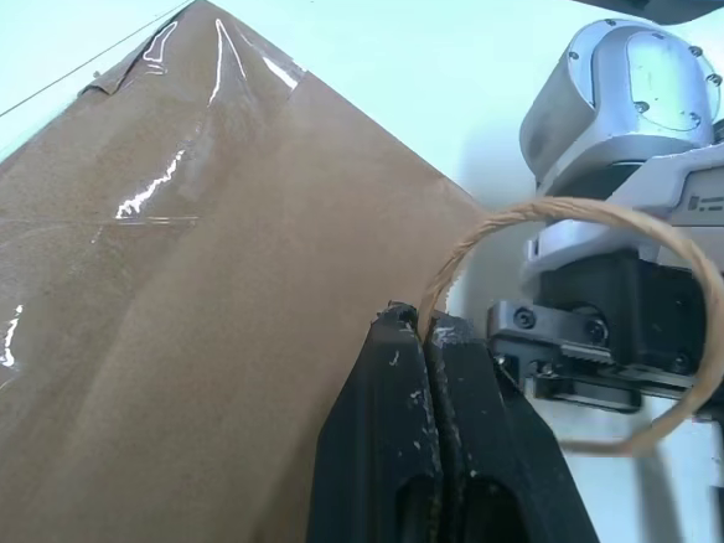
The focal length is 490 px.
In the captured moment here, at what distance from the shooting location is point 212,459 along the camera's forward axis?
9.6 centimetres

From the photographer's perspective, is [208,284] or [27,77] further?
[27,77]

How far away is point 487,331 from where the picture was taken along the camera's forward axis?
13.5cm

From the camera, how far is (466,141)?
1.028 feet

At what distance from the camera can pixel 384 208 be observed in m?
0.15

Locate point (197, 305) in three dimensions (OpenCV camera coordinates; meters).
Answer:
(-0.038, 0.008, 0.114)

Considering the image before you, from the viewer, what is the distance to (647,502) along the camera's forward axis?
178 millimetres

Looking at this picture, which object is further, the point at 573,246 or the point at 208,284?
the point at 573,246

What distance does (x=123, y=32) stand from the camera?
14.39 inches

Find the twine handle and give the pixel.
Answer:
(709, 316)

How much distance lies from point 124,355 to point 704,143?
0.18 metres

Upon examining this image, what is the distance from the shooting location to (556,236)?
0.16 meters

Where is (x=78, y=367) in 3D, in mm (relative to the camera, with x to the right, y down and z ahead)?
(-58, 20, 101)

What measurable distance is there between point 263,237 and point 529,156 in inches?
4.94

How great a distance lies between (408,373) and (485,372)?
1.1cm

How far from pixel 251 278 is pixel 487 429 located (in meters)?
0.08

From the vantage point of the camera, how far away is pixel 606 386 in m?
0.14

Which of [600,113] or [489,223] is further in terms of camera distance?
[600,113]
